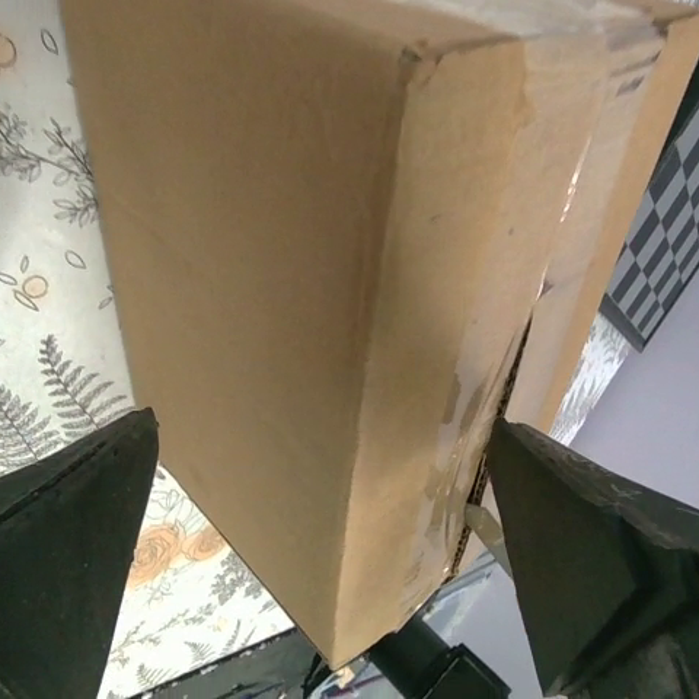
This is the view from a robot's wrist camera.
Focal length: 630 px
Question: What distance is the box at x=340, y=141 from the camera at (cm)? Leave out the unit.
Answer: 9.3

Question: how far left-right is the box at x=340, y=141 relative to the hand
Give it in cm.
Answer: 0.3 to the right

